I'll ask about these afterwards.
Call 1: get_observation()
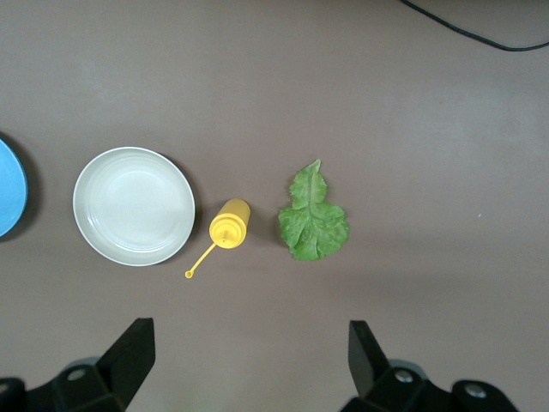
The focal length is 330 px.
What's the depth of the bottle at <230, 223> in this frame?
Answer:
~42.2cm.
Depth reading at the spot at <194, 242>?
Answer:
~57.9cm.
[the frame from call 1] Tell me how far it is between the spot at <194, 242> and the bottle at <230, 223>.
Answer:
~18.2cm.
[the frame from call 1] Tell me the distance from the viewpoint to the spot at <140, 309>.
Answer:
~59.9cm.
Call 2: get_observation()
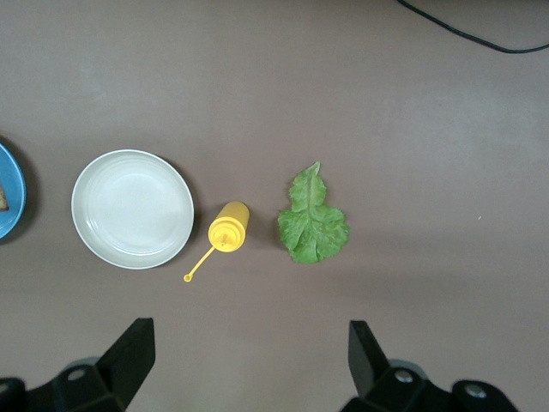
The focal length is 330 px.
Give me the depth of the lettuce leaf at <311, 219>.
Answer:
~55.5cm.
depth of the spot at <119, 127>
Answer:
~53.9cm.
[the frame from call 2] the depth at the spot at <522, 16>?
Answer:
~52.0cm.
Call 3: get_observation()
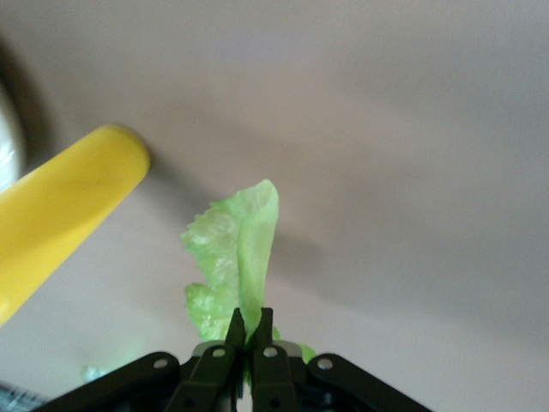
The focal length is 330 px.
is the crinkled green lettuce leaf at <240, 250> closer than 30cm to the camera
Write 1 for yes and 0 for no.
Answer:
1
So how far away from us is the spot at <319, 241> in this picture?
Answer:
~25.3cm.
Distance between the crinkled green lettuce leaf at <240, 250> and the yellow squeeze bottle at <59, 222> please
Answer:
~11.4cm.
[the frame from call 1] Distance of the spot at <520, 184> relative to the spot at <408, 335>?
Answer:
~33.1cm.
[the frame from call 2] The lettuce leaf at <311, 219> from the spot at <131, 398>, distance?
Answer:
~44.5cm.
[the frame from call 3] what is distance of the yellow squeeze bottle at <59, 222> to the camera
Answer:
~18.0cm.
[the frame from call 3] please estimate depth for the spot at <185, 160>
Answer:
~23.6cm.
